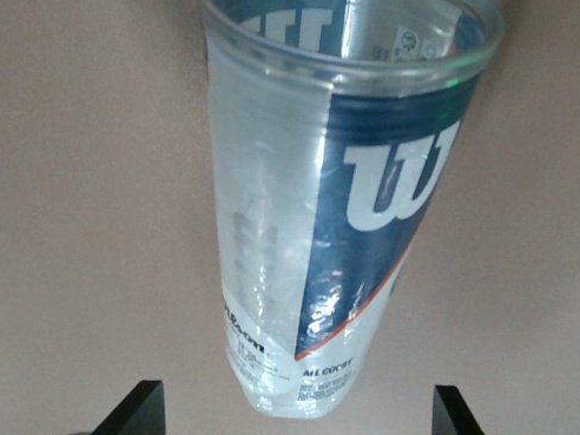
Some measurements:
The camera sees point column 450, row 64 at a depth of 95 mm.
The nearer to the camera, of point column 544, row 46 and point column 412, row 113, is point column 412, row 113.
Along the camera's viewing axis, point column 147, row 238 is 249 mm out.
